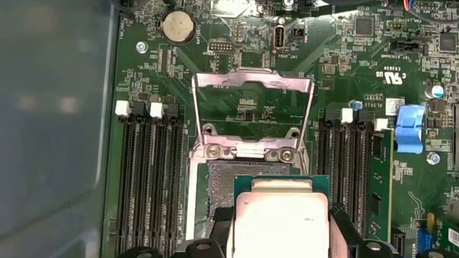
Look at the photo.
1. If the image were rotated by four quarter turns, would the blue connector at pixel <409, 128> sit on the left or right?
right
2. From which side should air be blown at the blue connector at pixel <409, 128> to move it away from the photo's middle, left or right?
left
